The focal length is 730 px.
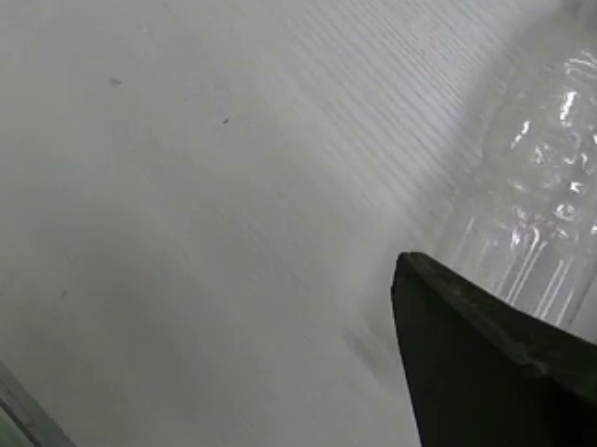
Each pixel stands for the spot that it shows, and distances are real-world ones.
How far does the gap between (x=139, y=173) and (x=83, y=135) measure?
1.28 inches

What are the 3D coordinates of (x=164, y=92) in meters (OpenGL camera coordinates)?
(-0.063, 0.062, -0.335)

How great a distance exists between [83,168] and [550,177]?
0.216 m

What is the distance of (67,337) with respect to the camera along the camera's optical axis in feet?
1.118

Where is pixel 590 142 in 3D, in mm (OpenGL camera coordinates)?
(132, 37, -343)

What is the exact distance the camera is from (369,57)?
0.337 m

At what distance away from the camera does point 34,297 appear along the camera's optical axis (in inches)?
13.35

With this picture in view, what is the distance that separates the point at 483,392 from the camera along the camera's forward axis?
102mm

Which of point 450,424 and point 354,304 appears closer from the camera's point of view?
point 450,424

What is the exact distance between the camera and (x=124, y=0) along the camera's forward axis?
1.089ft

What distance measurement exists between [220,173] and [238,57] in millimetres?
55

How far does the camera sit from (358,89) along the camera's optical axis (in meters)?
0.338

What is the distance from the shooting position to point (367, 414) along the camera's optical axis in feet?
1.140

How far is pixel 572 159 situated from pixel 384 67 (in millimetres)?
95

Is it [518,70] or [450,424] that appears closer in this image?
[450,424]

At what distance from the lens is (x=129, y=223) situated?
338 millimetres

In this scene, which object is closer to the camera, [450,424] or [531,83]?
[450,424]

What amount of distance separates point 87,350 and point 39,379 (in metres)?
0.028

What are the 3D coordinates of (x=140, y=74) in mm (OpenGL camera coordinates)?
(-75, 71, -334)

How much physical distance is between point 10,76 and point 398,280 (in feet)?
0.837

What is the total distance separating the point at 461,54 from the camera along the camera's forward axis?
13.34 inches
